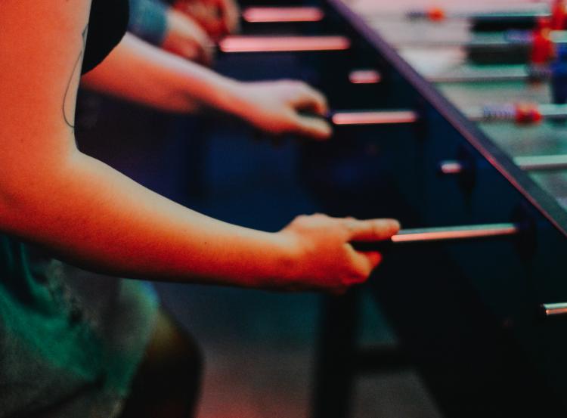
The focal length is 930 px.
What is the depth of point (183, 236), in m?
1.298
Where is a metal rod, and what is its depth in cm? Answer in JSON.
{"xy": [441, 235], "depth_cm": 138.2}
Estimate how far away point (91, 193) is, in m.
1.240
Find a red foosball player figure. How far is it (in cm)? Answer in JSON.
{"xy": [542, 44], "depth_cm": 204.9}
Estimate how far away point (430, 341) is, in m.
1.685
